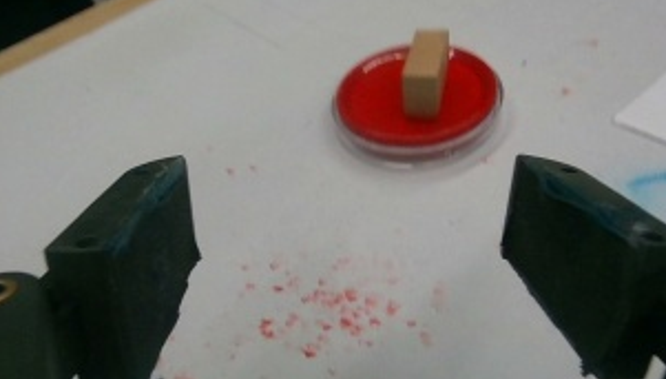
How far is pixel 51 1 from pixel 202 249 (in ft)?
5.387

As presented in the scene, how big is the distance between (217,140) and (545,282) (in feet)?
0.638

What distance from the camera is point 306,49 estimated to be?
0.301m

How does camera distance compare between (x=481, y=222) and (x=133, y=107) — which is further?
(x=133, y=107)

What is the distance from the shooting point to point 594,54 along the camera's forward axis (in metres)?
0.249

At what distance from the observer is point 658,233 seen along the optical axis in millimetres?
76

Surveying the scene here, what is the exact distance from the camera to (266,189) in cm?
22.4

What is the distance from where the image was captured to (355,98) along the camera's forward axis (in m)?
0.237

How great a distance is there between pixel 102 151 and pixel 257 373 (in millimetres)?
169

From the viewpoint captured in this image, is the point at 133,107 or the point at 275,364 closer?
the point at 275,364

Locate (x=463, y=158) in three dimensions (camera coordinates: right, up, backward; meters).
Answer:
(0.058, 0.014, -0.216)

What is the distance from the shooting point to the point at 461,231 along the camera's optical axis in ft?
0.622

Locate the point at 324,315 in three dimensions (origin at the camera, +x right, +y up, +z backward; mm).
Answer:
(-3, -47, -174)

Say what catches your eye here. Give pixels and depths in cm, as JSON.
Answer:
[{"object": "dish", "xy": [366, 109], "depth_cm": 23.0}, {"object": "block", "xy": [425, 76], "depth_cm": 20.0}]

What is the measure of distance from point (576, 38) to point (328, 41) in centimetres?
14.0

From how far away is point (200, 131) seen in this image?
26.3cm

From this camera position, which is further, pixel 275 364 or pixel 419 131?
pixel 419 131

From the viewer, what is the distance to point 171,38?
0.344 meters
